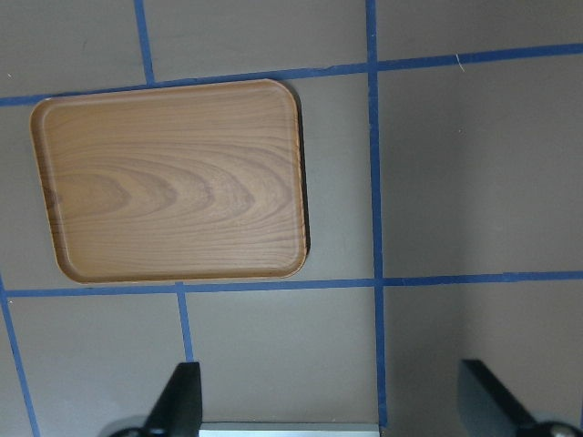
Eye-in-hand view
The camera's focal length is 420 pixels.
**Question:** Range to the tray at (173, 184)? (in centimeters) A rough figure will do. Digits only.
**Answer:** 49

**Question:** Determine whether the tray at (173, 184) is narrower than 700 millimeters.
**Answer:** Yep.

